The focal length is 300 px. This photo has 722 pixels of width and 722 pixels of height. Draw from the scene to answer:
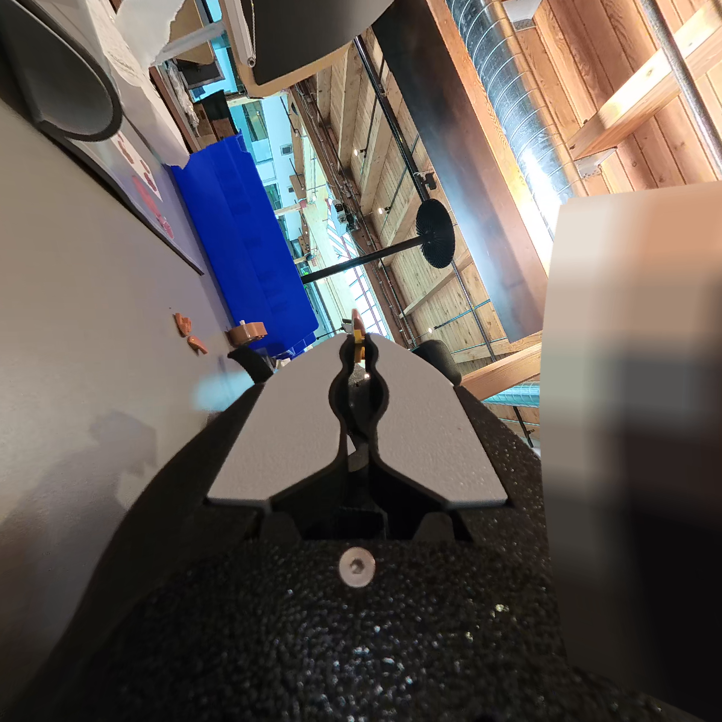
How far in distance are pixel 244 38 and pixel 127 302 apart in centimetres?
52.8

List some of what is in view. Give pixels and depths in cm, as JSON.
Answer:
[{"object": "orange-brown brick", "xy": [357, 330], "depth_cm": 13.1}, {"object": "grey table", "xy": [78, 312], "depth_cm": 11.3}, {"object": "blue bin", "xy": [242, 242], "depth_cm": 39.8}]

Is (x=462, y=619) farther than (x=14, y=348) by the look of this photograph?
No

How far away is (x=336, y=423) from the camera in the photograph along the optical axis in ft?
0.264

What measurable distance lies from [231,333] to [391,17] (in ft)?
11.581

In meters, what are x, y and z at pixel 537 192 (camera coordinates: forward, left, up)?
(1.909, -1.113, 1.063)

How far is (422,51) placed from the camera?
2466 mm

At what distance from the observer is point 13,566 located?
63 mm

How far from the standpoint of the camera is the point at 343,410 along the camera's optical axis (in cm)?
25.2

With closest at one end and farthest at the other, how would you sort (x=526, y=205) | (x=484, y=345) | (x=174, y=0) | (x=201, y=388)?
(x=201, y=388), (x=174, y=0), (x=526, y=205), (x=484, y=345)

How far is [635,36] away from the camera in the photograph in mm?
1844

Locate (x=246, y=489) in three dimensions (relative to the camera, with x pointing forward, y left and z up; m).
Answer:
(0.064, 0.024, -0.027)

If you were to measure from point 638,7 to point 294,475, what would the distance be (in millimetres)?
3178

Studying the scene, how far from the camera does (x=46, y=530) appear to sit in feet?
0.238

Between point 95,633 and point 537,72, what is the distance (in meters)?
3.478

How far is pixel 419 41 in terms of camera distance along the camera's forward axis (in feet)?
8.109

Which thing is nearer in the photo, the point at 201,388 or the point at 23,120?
the point at 23,120

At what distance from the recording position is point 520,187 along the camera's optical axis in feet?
7.616
